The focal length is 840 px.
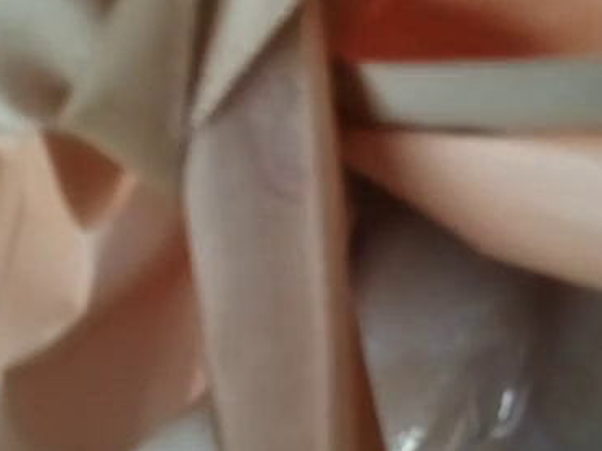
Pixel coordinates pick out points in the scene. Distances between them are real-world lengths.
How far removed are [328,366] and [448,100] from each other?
29 mm

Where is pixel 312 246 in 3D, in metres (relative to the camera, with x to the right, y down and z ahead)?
(0.001, 0.002, 0.083)

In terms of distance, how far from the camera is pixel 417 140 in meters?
0.08

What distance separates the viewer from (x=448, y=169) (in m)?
0.08

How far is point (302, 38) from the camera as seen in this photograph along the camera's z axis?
0.08m

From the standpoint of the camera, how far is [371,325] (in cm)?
12.7

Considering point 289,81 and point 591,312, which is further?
point 591,312

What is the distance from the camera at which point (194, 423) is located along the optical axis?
0.469 ft

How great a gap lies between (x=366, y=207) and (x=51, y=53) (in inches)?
2.39

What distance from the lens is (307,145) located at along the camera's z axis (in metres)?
0.08

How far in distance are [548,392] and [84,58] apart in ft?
0.25

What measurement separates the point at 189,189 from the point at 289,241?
0.036ft

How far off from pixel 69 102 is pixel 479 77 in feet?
0.13

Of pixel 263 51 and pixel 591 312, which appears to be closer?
pixel 263 51

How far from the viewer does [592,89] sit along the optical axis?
0.07 m

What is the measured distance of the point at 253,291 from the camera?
8.4 centimetres

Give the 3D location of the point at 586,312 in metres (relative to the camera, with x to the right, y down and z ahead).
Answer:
(0.039, 0.012, 0.111)

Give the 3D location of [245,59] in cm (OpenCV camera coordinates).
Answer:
(-0.5, -1.5, 7.8)

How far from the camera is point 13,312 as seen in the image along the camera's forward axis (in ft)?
0.29
